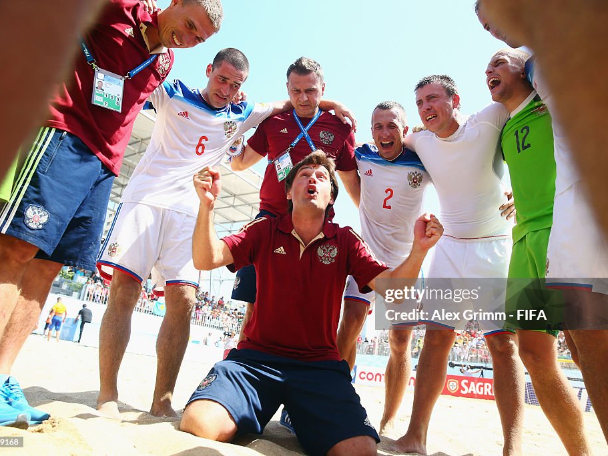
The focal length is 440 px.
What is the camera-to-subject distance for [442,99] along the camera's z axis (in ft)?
12.5

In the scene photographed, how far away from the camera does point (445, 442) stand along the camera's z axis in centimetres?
384

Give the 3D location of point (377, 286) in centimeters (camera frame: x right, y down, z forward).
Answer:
(46, 37, 275)

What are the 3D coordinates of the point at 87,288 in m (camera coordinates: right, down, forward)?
(-7.81, 2.17, 15.88)

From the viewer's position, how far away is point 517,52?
3.20 meters

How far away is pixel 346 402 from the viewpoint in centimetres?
240

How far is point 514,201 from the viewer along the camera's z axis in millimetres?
3044

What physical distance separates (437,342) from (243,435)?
1.69 metres

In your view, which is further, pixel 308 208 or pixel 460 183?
pixel 460 183

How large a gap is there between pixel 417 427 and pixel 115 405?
2073 millimetres

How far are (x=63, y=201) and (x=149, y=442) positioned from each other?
4.22 feet

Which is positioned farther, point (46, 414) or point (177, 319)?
point (177, 319)

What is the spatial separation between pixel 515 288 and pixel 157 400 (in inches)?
101

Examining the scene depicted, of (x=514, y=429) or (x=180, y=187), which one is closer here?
(x=514, y=429)

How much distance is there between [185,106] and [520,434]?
3510 mm

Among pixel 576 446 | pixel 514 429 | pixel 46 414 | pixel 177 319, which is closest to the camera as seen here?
pixel 46 414

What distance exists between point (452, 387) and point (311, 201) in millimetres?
12431

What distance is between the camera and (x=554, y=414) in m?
2.40

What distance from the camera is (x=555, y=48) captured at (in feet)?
1.47

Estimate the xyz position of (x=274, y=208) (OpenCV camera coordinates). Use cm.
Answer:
(-26, -17, 381)

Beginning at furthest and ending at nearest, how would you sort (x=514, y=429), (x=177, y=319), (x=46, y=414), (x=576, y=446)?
(x=177, y=319), (x=514, y=429), (x=576, y=446), (x=46, y=414)

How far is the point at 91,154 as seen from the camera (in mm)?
2489

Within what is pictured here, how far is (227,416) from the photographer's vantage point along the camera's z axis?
7.41 feet
